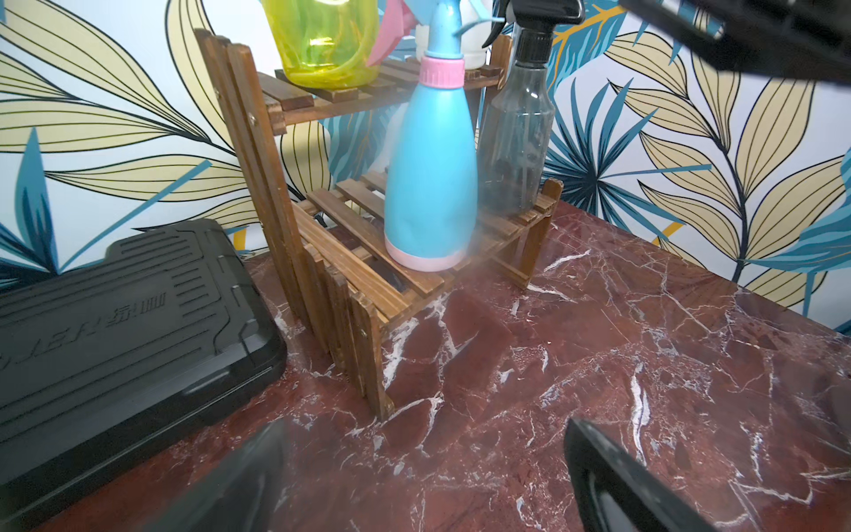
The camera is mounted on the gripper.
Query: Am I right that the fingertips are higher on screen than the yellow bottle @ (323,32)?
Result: no
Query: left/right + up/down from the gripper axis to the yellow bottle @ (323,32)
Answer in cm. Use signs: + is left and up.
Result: (7.1, 13.0)
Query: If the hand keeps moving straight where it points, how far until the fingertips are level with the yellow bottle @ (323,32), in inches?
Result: 7.6
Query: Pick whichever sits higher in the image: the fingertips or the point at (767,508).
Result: the fingertips
